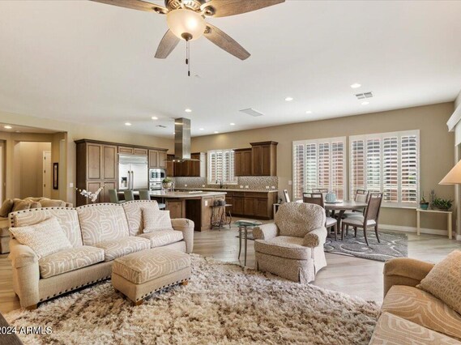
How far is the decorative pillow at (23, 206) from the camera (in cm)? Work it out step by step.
Edges: (12, 206), (33, 201)
Actual span ≈ 38.0 cm
Span in the image = √((33 - 12)² + (206 - 201)²) = 22 px
Focal length ≈ 250 px
Depth = focal length × actual span / span in the image = 250 × 38.0 / 22 = 431.8 cm
